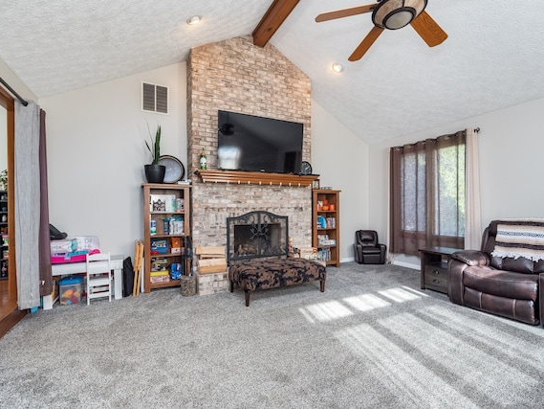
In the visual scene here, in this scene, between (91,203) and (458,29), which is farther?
(91,203)

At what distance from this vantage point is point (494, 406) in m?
1.60

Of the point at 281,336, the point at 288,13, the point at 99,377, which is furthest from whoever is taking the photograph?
the point at 288,13

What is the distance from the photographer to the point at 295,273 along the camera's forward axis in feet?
11.2

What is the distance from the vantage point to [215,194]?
4.08 metres

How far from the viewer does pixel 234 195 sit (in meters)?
4.22

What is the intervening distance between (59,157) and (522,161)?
6.32m

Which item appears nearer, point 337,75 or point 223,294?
point 223,294

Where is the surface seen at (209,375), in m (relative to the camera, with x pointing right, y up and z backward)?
(-0.44, -1.19, -1.84)

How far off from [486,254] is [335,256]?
2.38m

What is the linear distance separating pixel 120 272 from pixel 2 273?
2183 mm

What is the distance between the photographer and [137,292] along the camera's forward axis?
3555mm

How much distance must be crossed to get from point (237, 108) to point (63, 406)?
155 inches

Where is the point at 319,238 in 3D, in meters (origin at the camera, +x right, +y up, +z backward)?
(0.92, -0.67, -5.21)

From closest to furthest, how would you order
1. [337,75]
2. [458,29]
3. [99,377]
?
[99,377] → [458,29] → [337,75]

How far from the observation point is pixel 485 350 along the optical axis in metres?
2.22

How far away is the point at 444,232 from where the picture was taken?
462 centimetres

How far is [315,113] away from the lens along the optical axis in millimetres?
5555

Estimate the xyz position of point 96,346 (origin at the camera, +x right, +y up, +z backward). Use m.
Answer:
(-1.49, -1.20, -2.20)

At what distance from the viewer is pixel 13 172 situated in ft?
9.18

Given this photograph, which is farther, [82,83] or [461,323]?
[82,83]

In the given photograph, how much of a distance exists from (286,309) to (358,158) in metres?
4.09

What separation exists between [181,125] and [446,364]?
14.1 feet
